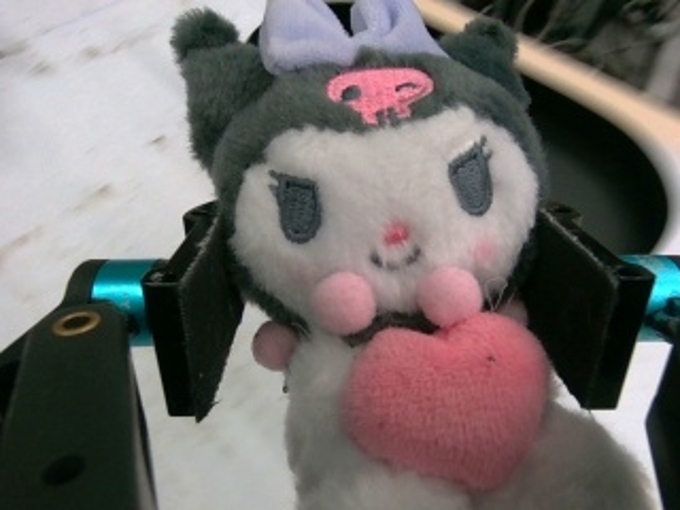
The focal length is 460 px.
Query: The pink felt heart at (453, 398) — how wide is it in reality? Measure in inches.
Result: 1.2 in.
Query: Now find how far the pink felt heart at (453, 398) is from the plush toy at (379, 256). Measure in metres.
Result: 0.027 m.
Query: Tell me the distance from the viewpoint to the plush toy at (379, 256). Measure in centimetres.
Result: 8.2 cm.
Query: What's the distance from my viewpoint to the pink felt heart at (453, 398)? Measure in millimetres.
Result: 70 mm.
